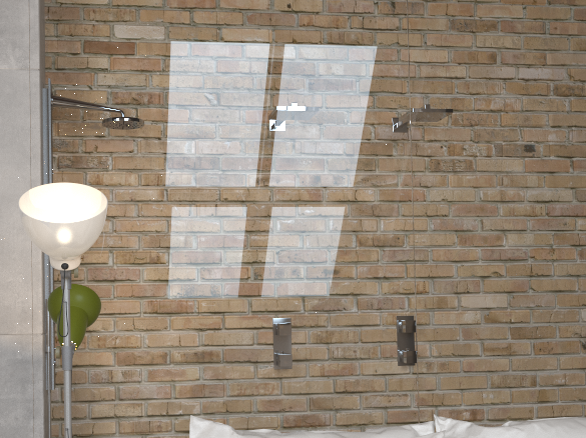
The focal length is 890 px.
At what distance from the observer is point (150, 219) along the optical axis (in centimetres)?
318

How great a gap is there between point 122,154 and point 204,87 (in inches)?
15.4

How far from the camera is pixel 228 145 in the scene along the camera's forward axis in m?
3.28

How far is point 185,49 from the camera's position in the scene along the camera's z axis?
3282 mm

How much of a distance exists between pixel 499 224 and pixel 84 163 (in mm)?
1578

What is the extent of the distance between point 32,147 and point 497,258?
178 centimetres

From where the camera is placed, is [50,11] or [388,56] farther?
[388,56]

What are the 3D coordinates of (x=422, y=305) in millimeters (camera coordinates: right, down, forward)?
(483, 327, 3368)

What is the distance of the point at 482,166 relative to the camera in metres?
3.48

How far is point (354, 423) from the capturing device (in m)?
3.26

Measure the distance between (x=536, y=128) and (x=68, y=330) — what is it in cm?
196

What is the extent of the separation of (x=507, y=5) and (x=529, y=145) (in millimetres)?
551

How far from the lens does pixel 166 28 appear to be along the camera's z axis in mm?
3274

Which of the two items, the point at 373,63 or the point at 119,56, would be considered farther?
the point at 373,63

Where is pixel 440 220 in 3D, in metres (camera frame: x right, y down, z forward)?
(0.55, 0.01, 3.42)

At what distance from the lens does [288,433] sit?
295cm

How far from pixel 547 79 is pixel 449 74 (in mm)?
400

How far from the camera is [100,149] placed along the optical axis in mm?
3172

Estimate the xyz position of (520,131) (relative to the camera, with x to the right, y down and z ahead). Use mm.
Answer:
(871, -333, 3533)

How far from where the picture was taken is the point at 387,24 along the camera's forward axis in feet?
11.4

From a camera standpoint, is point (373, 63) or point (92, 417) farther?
point (373, 63)
